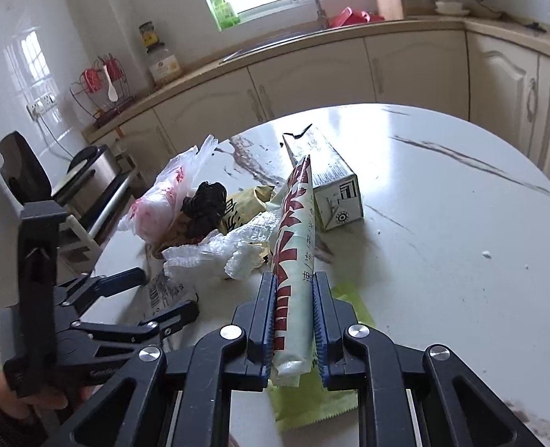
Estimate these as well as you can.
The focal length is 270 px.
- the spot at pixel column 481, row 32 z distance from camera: 50.9 cm
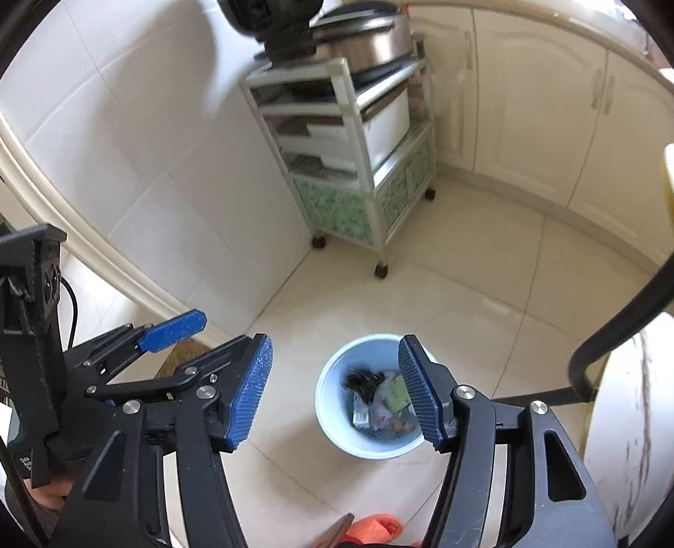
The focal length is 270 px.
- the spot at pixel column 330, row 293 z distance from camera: 91.6 cm
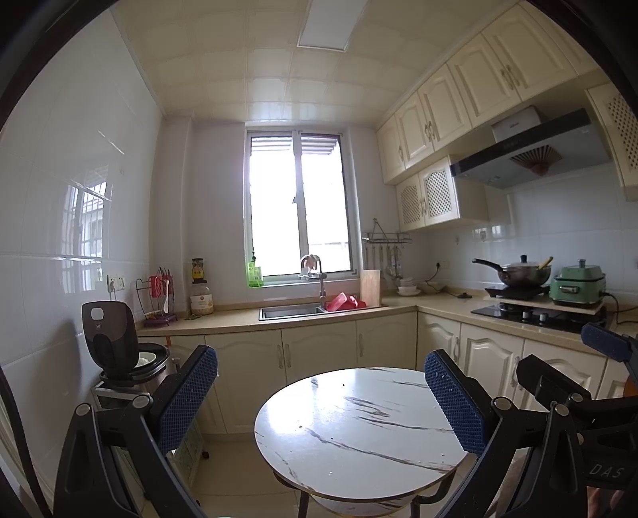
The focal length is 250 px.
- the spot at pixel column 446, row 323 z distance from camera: 123.4 cm
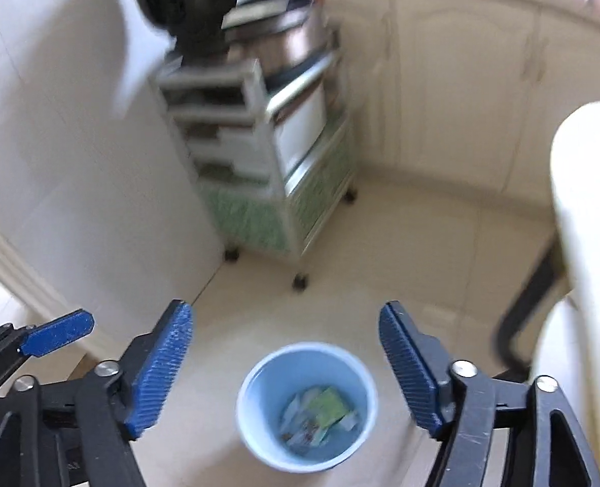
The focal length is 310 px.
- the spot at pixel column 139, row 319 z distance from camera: 81.4 cm
